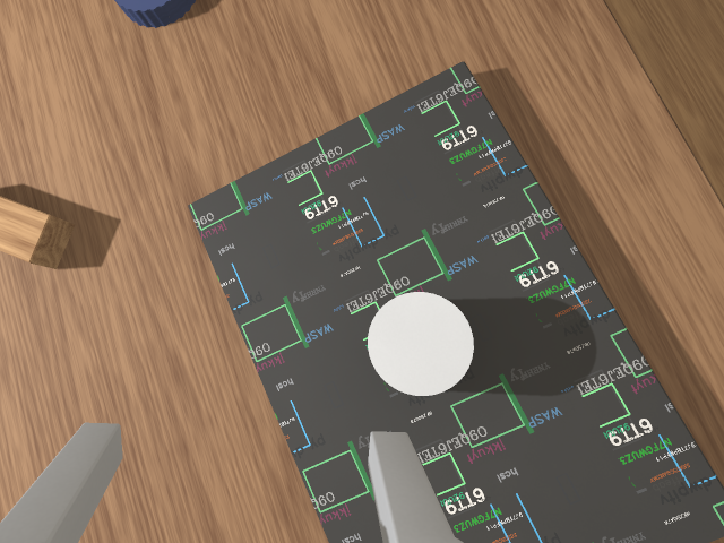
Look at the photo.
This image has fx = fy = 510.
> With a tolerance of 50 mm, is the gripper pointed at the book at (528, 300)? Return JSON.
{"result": false}
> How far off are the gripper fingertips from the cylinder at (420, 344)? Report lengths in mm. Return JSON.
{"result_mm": 109}
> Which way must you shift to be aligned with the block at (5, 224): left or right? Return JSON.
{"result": "left"}
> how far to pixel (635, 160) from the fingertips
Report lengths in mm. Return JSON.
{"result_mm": 236}
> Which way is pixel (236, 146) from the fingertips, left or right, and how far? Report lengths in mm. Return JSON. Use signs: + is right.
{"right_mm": -24}
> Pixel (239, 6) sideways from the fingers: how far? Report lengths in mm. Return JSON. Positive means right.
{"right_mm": -24}
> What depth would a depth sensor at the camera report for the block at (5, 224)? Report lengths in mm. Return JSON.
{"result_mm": 282}
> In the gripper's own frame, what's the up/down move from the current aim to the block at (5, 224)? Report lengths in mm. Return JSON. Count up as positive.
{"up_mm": 15}
